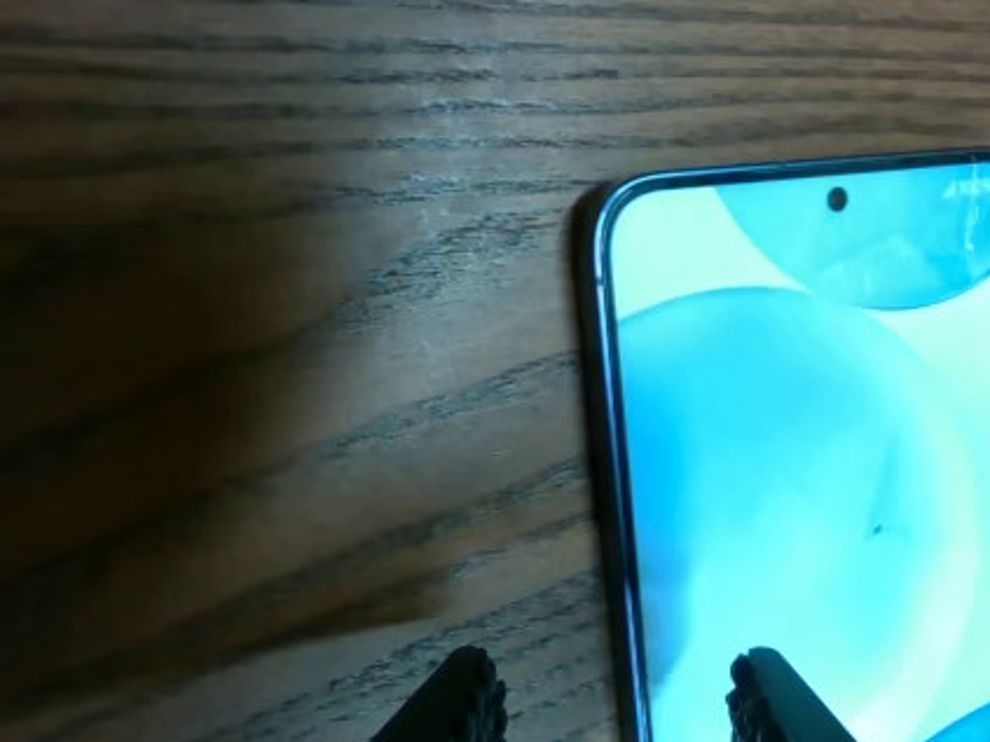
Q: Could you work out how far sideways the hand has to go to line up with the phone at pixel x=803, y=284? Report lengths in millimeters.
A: Taken left-right from the claw, the phone at pixel x=803, y=284 is located 31 millimeters right.
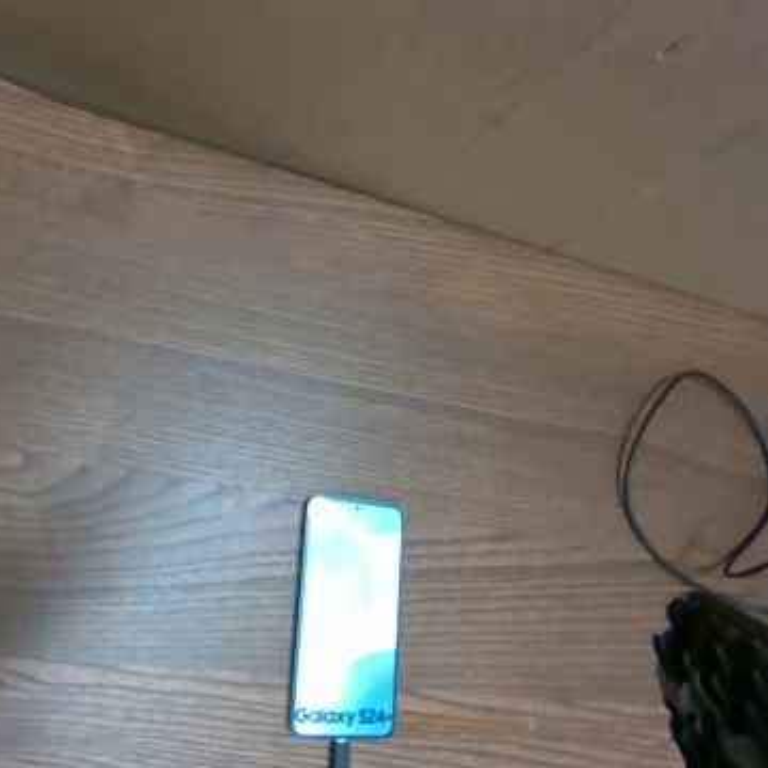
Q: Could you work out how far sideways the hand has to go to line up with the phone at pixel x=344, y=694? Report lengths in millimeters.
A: Taken left-right from the claw, the phone at pixel x=344, y=694 is located 36 millimeters right.
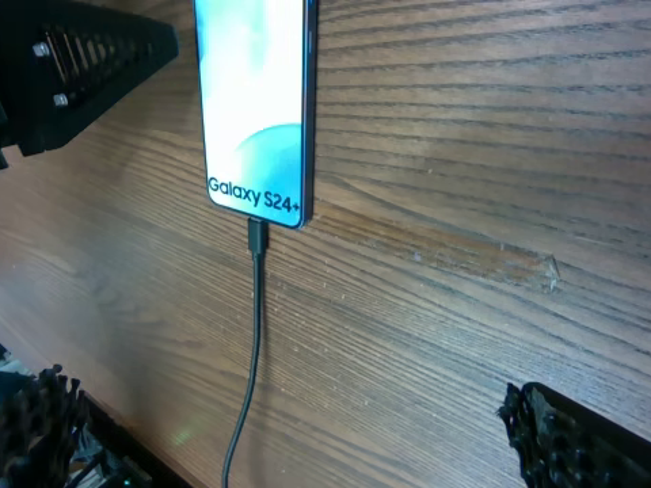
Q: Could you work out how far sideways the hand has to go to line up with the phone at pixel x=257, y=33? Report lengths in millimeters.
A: Taken left-right from the claw, the phone at pixel x=257, y=33 is located 24 millimeters left.
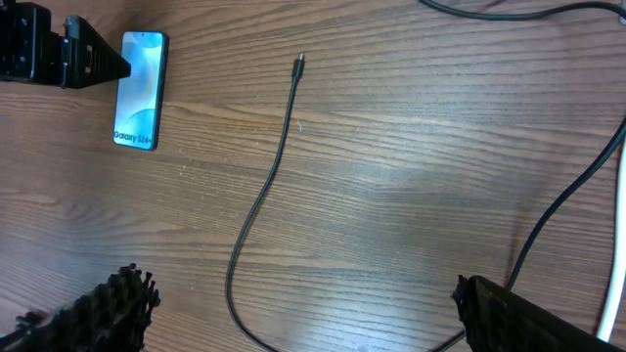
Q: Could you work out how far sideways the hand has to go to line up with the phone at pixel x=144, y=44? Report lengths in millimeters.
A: Taken left-right from the claw, the phone at pixel x=144, y=44 is located 224 millimeters left.
